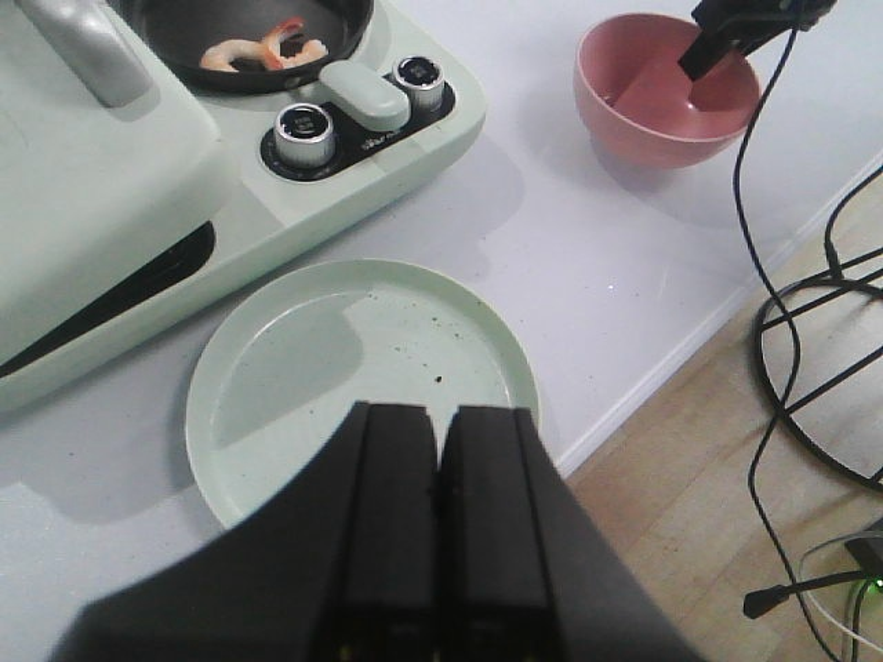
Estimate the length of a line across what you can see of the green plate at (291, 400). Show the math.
Real size ≈ 18.2 cm
Edges: (183, 426), (499, 318)
Apparent size = sqrt((499 - 183)^2 + (426 - 318)^2) = 334 px
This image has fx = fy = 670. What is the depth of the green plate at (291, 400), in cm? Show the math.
Depth = focal length * real size / apparent size = 670 * 18.2 / 334 = 36.5 cm
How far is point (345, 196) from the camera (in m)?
0.384
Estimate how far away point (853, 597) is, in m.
1.169
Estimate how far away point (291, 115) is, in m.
0.383
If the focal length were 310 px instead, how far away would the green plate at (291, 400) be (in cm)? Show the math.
Depth = focal length * real size / apparent size = 310 * 18.2 / 334 = 16.9 cm
